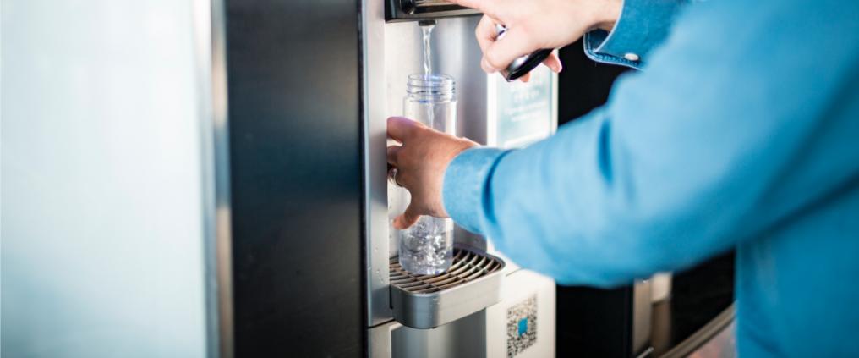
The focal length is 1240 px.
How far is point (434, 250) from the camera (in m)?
1.383
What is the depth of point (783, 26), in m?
0.962
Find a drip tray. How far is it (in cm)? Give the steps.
Pixel: (445, 290)
Edge pixels: (391, 305), (501, 273)
Size in the image = √((501 − 391)² + (305 − 273)²) = 115 px
Actual size ≈ 12.3 cm
Depth = focal length × actual size / size in the image = 1240 × 12.3 / 115 = 132.6 cm
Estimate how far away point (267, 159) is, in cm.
116.0
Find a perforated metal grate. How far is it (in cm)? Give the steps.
Pixel: (448, 278)
Edge pixels: (391, 283), (500, 262)
Size in the image = √((500 − 391)² + (283 − 262)²) = 111 px
Actual size ≈ 12.2 cm
Depth = focal length × actual size / size in the image = 1240 × 12.2 / 111 = 136.3 cm
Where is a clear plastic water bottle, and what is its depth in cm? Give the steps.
Pixel: (429, 230)
Edge pixels: (427, 272), (432, 74)
Size in the image = √((432 − 427)² + (272 − 74)²) = 198 px
Actual size ≈ 21.7 cm
Depth = focal length × actual size / size in the image = 1240 × 21.7 / 198 = 135.9 cm
